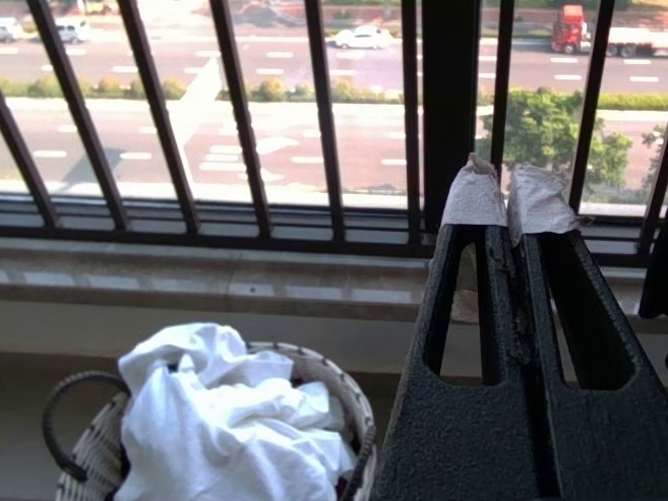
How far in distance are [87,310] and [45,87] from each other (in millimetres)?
404

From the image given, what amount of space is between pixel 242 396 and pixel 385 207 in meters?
0.456

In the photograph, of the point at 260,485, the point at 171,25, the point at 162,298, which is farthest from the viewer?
the point at 162,298

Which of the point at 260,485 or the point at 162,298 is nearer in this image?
the point at 260,485

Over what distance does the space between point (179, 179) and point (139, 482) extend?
48.0 centimetres

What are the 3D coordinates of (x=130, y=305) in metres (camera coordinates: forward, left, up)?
(1.237, 0.342, -0.092)

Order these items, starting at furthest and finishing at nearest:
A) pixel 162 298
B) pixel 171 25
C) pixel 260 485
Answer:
pixel 162 298
pixel 171 25
pixel 260 485

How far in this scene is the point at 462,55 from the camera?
92.7 centimetres

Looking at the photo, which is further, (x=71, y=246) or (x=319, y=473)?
(x=71, y=246)

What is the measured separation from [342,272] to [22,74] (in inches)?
23.28

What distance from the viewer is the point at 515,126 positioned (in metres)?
0.999

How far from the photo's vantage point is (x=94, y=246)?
1.309 meters

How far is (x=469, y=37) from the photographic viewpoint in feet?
2.975

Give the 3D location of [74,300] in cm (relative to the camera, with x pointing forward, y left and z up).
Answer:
(125.6, 43.9, -8.3)

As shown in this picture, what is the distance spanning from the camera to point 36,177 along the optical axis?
1.219 metres

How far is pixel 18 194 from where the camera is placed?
1334 millimetres

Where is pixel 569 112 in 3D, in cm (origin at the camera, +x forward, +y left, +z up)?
(96.7, -36.0, 21.2)

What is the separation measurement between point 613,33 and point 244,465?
72.6 centimetres

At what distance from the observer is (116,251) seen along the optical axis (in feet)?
4.258

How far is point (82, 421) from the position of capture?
54.55 inches

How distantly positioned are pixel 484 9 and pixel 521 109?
164 millimetres

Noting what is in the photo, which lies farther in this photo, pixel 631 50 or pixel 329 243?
pixel 329 243

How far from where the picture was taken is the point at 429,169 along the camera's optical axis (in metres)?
1.073
